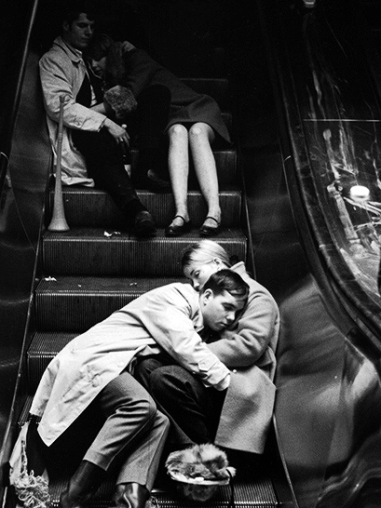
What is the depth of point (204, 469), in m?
3.104
